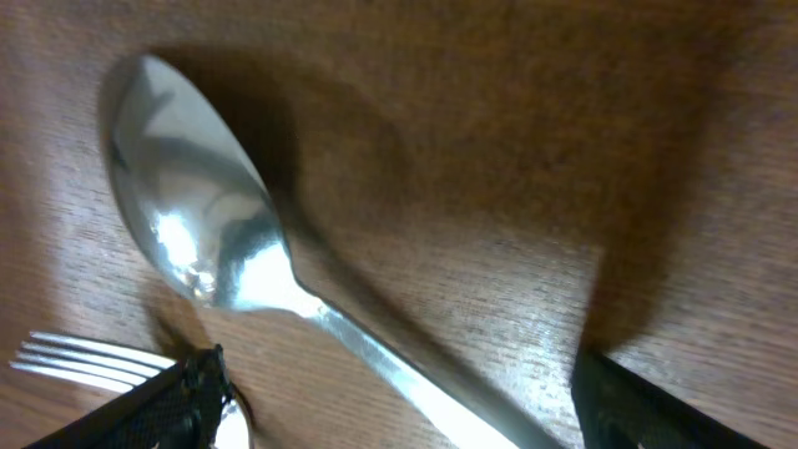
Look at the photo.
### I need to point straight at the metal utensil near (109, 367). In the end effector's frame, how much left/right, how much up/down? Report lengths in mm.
95 millimeters to the left; 28 millimeters down

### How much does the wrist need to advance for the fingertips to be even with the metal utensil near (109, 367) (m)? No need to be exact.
0.03 meters

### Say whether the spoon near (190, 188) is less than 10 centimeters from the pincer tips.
yes

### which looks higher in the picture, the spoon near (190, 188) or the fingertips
the spoon near (190, 188)

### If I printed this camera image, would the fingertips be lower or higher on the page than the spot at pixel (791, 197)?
lower

